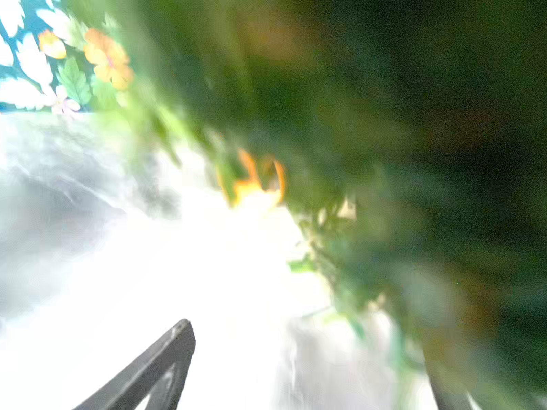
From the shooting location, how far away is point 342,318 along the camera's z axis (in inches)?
6.65

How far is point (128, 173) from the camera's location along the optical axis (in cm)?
32.7

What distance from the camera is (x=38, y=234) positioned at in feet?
0.858

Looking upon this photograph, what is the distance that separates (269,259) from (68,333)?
15.3cm

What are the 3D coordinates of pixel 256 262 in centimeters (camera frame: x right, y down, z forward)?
(-1.3, 4.9, 21.1)

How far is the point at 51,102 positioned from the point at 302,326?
0.599 metres

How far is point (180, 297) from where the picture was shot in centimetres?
19.8

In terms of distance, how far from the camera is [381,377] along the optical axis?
5.59 inches

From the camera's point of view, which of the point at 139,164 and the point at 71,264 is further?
the point at 139,164

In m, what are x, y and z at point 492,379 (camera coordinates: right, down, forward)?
(0.068, 0.051, 0.064)

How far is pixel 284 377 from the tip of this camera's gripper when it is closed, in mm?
78

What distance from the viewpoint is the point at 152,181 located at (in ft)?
1.019

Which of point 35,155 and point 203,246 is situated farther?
point 35,155

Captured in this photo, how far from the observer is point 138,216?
0.269 metres

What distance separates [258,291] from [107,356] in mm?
107

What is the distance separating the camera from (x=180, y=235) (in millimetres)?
243

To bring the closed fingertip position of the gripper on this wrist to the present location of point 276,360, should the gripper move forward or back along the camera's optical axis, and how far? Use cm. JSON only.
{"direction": "forward", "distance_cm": 6.2}

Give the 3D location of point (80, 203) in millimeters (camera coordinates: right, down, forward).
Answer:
(-216, -2, 291)

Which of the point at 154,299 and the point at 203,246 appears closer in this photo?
the point at 154,299

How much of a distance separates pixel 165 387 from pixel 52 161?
0.396 meters

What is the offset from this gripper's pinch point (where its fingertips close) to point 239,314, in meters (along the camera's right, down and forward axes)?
(-0.038, 0.030, 0.087)

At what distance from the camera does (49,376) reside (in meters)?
0.172

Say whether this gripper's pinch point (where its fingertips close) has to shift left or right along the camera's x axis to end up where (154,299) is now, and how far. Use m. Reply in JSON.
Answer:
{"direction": "left", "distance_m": 0.107}

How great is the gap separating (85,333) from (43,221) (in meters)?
0.150

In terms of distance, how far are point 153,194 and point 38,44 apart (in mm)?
364

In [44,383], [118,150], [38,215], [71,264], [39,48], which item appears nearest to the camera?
[44,383]

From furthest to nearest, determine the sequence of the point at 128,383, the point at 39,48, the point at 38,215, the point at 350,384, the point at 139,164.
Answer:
the point at 39,48 → the point at 139,164 → the point at 38,215 → the point at 350,384 → the point at 128,383
